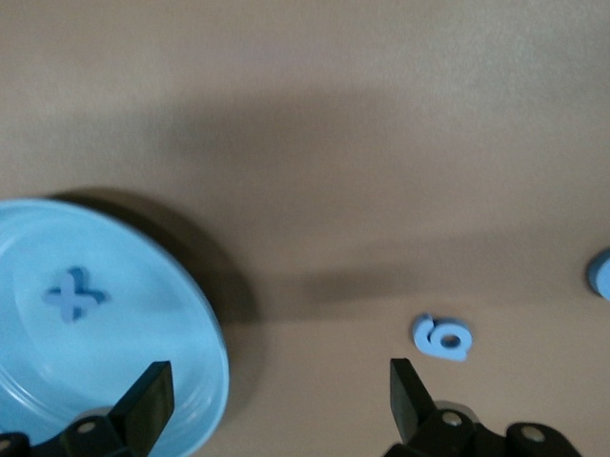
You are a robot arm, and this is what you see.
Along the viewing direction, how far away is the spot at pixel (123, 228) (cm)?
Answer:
About 20.1 centimeters
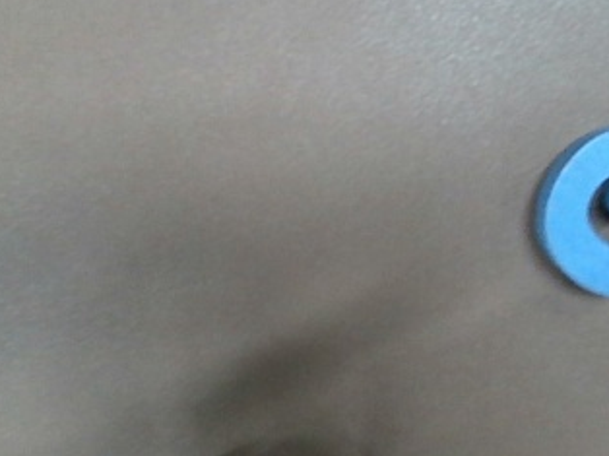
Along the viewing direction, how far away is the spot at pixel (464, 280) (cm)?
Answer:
About 15.0 centimeters
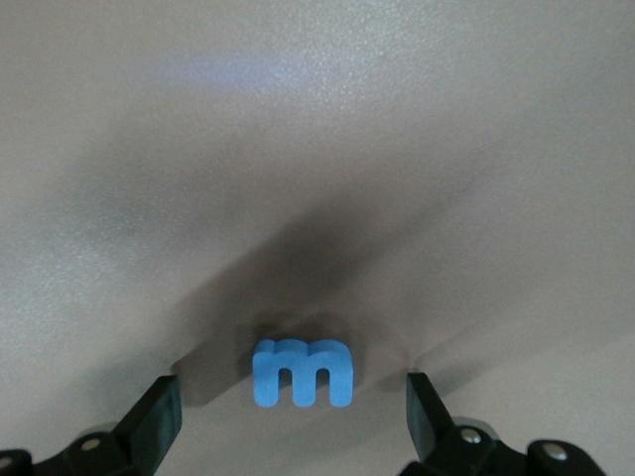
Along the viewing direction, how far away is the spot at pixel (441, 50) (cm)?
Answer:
About 11.5 centimeters
